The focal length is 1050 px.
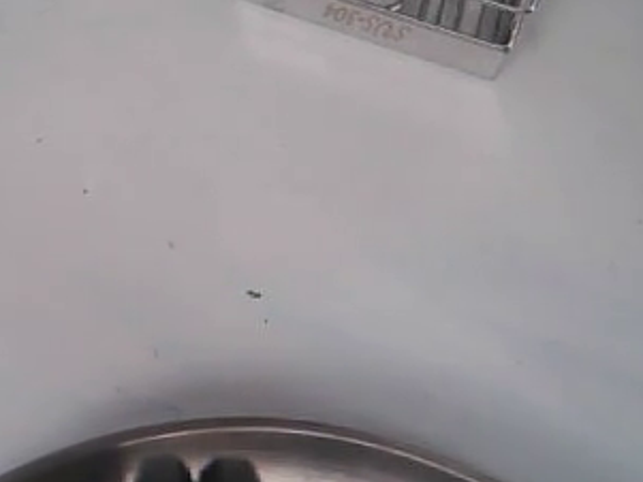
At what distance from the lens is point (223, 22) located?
1.230 feet

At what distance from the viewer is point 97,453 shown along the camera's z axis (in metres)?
0.26

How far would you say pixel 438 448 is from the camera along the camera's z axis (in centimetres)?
29.1

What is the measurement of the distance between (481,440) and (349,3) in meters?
0.16

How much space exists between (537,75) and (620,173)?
48mm

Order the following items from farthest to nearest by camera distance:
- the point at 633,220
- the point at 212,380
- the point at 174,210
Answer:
the point at 633,220, the point at 174,210, the point at 212,380

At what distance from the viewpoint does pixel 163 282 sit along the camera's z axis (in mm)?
303

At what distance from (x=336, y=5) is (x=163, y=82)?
0.07 m

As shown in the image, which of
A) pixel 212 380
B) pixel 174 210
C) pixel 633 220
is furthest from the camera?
pixel 633 220

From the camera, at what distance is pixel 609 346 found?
330 mm

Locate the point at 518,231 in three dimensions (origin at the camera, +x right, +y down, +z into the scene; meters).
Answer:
(0.062, -0.003, 0.349)

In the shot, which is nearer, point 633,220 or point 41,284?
point 41,284

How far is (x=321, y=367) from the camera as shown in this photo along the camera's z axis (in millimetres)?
299

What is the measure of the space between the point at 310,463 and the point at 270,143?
117 millimetres

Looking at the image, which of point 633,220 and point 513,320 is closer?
point 513,320

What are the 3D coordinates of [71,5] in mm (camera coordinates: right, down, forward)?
(-87, -83, 361)

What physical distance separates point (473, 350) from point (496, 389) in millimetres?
13

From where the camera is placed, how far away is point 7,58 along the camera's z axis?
13.34 inches

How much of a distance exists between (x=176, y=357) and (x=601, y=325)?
13.2 cm

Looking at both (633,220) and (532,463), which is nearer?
(532,463)

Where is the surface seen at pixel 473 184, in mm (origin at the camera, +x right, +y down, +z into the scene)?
(49, -19, 357)

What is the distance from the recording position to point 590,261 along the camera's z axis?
13.76 inches

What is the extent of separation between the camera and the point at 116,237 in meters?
0.31
